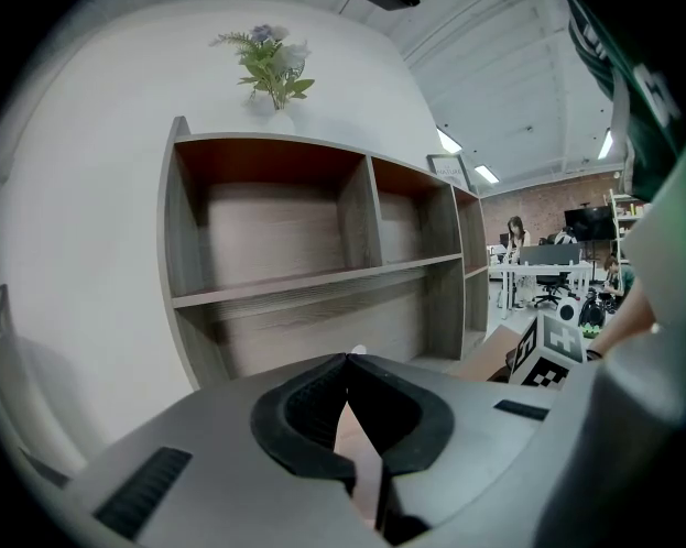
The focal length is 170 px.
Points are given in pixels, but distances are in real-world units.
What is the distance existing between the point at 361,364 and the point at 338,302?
299 mm

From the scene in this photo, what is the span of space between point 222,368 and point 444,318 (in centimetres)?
61.9

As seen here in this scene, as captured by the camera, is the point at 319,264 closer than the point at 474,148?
Yes

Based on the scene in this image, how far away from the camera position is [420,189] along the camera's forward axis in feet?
1.491

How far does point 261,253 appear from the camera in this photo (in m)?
0.317

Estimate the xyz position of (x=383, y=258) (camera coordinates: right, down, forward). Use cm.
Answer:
(7.1, -2.8, 28.5)

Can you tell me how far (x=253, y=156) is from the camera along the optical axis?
0.224 metres

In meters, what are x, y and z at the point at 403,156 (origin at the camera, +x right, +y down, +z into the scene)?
(0.219, -0.430, 0.516)

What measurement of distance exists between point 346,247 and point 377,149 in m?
0.364

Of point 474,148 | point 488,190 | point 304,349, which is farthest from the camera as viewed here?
point 488,190

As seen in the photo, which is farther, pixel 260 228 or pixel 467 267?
pixel 467 267

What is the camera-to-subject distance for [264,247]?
32.0cm

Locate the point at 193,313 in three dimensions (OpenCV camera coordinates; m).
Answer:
(-0.224, 0.058, 0.198)

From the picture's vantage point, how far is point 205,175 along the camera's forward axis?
229mm

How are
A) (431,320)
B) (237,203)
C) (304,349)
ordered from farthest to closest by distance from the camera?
(431,320), (304,349), (237,203)

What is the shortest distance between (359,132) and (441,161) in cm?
40.0

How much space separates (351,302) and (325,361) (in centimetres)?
31.1

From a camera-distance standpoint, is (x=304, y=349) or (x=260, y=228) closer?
(x=260, y=228)

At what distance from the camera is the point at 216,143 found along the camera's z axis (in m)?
0.168

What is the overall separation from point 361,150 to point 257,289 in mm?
295

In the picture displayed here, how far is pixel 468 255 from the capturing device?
62.1cm

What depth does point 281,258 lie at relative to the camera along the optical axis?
1.099ft

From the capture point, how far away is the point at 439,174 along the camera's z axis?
57.6cm
